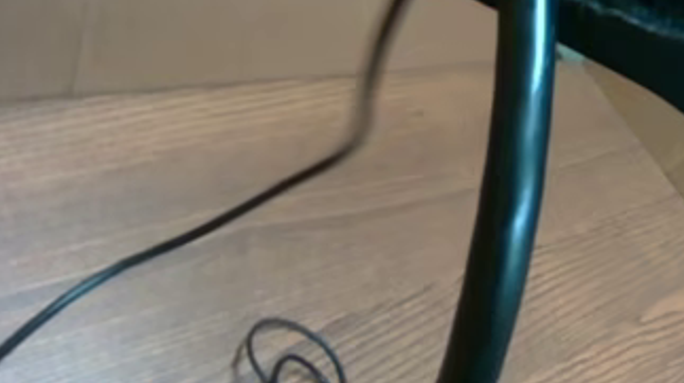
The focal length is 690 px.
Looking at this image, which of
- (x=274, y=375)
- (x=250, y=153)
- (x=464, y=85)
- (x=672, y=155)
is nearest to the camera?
(x=274, y=375)

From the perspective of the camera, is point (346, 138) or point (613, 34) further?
point (346, 138)

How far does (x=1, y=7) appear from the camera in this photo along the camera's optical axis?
50.4 centimetres

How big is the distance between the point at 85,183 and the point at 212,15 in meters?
0.172

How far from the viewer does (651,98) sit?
95.2 centimetres

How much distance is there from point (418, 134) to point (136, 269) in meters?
0.353

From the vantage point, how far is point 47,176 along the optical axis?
0.545m

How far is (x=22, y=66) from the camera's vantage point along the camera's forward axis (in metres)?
0.554

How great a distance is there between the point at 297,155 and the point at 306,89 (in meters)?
0.093

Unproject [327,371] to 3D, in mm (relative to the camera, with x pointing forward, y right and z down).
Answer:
(541, -10, 142)

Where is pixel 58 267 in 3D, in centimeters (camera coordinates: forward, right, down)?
(50.6, -19.6, 5.4)

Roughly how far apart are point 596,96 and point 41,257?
788 millimetres

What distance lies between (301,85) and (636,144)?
0.524 m

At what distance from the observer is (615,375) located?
26.34 inches

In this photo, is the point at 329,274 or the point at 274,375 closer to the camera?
the point at 274,375

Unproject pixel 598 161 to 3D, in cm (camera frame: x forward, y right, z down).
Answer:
(88.8, 34.3, -4.0)

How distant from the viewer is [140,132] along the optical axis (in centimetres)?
60.6

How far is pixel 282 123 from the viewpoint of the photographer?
68.4 centimetres

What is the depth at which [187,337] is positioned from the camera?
0.512 m

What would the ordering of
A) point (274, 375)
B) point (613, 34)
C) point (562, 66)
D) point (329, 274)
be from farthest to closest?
point (562, 66) → point (329, 274) → point (274, 375) → point (613, 34)

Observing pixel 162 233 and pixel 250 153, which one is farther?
pixel 250 153

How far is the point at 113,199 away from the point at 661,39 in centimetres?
53.6

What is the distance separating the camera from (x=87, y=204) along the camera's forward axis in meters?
0.545
